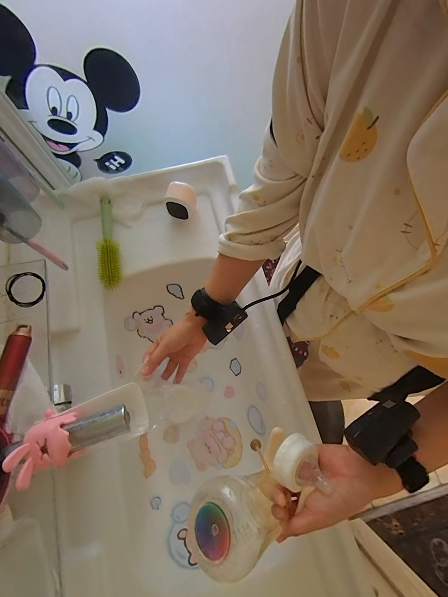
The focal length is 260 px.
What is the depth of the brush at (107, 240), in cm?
56.2
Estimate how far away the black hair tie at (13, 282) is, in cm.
39.6
